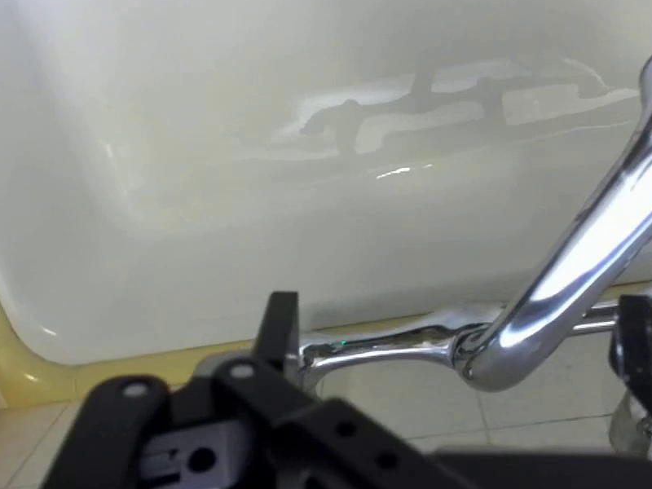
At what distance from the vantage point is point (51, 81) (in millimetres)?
549

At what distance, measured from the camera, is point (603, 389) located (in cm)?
37.0

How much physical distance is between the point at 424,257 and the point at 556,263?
0.268m

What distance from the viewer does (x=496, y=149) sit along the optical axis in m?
0.560

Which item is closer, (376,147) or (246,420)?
(246,420)

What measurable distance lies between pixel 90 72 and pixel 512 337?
47.3 cm

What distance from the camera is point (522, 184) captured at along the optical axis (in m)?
0.559

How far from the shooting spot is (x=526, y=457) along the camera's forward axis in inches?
3.70

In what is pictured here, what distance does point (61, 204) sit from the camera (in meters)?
0.550

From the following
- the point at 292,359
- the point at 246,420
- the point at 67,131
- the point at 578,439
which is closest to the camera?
the point at 246,420

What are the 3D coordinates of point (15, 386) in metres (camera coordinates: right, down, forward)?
(-0.254, 0.117, 0.496)

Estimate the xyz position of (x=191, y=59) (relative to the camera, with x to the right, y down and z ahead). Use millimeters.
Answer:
(-123, -169, 550)

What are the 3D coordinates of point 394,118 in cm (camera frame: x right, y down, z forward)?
(6.4, -11.8, 55.8)

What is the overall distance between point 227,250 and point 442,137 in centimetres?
22.8

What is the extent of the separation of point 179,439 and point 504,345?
17.2 cm

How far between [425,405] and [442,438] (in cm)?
3.3

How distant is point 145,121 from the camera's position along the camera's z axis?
575mm

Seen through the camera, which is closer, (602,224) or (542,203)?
(602,224)

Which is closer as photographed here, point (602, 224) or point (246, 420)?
point (246, 420)

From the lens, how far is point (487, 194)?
56.2cm

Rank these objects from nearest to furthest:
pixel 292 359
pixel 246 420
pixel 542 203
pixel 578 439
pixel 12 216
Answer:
pixel 246 420
pixel 292 359
pixel 578 439
pixel 12 216
pixel 542 203

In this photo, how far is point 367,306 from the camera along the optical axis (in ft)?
1.542

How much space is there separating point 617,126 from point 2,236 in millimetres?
537
